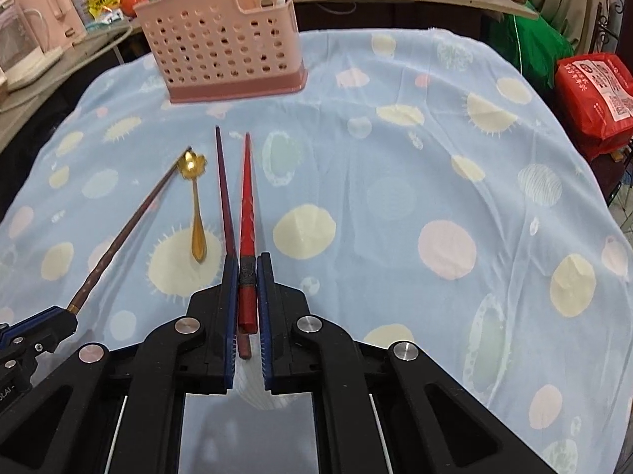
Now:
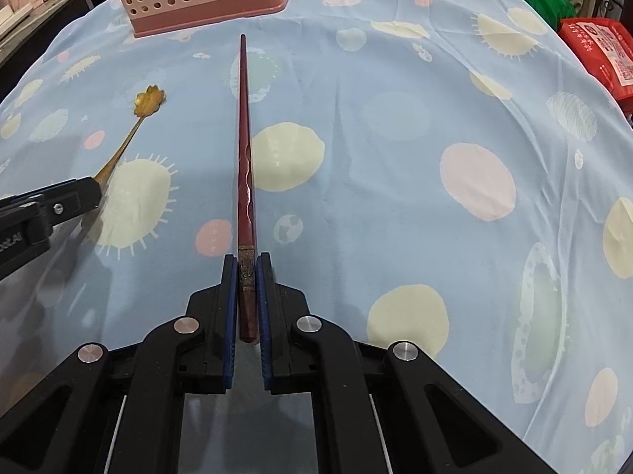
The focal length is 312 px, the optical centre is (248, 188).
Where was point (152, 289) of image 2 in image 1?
hidden
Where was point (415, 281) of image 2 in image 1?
[393, 321]
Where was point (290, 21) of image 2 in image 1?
[310, 107]
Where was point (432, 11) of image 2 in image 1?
[429, 92]
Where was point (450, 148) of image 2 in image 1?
[428, 225]
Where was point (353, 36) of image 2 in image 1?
[362, 125]
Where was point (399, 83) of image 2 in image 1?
[394, 170]
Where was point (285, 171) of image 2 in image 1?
[307, 244]
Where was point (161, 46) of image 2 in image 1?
[199, 119]
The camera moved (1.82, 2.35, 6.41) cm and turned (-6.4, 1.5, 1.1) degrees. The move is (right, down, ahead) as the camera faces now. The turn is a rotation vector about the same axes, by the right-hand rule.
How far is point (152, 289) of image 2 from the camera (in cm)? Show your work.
Same point in image 1: hidden, so can't triangulate
Estimated depth ≈ 13.9 cm
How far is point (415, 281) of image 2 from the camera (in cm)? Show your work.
Same point in image 1: (393, 321)
Lens distortion: too large to triangulate
Estimated depth ≈ 11.1 cm
